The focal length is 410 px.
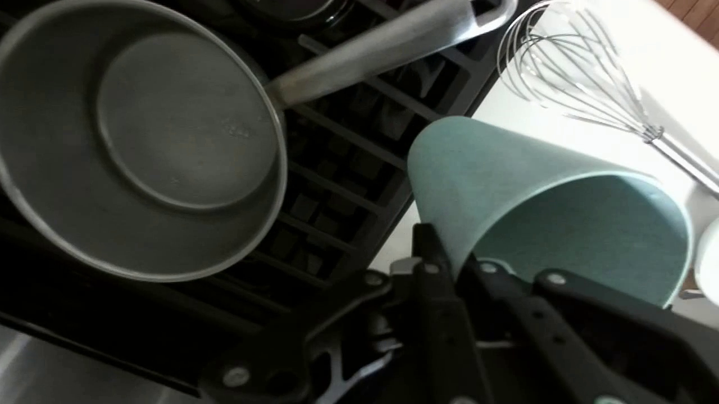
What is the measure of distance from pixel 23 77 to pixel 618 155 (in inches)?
19.27

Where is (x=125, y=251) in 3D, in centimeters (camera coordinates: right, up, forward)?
(-18.4, -3.7, 32.0)

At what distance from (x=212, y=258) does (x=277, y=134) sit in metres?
0.12

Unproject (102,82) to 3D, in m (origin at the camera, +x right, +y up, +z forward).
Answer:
(-0.208, 0.099, 0.331)

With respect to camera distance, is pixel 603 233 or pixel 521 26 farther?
pixel 521 26

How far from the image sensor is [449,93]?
0.35 metres

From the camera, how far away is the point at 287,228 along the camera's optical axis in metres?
0.41

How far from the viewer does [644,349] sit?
0.329ft

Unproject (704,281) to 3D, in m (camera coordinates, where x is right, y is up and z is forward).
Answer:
(0.349, -0.079, 0.422)

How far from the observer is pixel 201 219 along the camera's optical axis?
0.37 m

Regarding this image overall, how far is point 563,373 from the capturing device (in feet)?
0.25

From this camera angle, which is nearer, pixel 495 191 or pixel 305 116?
pixel 495 191

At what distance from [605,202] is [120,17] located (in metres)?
0.30

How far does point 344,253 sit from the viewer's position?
1.347 feet

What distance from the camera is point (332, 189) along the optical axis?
0.38 meters

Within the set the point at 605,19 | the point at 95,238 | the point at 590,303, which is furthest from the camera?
the point at 605,19

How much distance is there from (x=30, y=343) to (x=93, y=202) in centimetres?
16.6

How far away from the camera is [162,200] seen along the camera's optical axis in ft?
1.20

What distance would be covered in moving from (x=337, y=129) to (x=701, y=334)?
11.72 inches

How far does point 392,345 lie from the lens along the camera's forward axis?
0.411 feet

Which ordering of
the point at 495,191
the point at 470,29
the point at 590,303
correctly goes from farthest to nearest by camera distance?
the point at 470,29 → the point at 495,191 → the point at 590,303

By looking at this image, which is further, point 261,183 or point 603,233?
point 261,183

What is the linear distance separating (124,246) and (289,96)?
184mm
